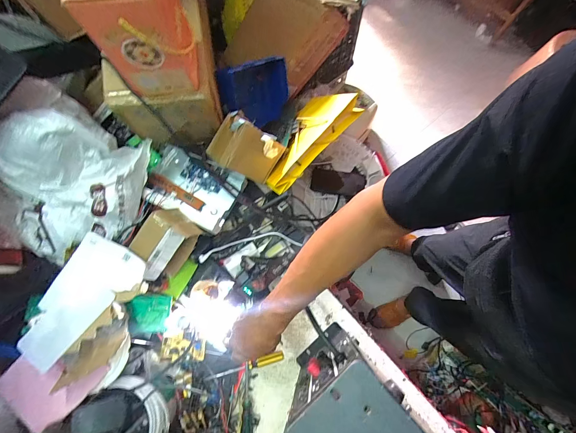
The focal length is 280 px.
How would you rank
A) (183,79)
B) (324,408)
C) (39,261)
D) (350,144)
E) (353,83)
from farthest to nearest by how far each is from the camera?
1. (353,83)
2. (350,144)
3. (39,261)
4. (183,79)
5. (324,408)

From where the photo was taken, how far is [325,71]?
45.86 inches

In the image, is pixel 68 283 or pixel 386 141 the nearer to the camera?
pixel 68 283

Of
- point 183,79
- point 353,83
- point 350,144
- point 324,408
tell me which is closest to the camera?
point 324,408

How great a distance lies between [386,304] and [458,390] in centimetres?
37.3

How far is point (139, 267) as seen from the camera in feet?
1.733

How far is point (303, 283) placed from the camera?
1.374 ft

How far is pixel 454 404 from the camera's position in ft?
3.227

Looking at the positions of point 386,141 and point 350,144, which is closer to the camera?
point 350,144

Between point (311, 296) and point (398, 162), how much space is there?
1.202m

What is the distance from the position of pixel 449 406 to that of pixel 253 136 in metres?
1.124

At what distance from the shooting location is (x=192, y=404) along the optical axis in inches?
23.65

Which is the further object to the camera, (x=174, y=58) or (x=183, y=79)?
(x=183, y=79)

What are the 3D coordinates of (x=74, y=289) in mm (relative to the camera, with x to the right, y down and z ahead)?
(-372, 128, 519)

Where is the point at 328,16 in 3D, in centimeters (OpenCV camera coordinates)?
(11.0, -53.7, 75.3)

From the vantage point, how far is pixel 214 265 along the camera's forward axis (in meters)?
0.663

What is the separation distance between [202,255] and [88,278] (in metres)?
0.203

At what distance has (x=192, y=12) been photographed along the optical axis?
606 mm

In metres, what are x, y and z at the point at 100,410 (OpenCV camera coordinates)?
(-0.315, 0.327, 0.500)

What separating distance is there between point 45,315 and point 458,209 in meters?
0.649

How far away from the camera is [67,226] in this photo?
54.7cm

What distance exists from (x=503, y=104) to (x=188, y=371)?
68.7cm

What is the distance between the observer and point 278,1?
772 millimetres
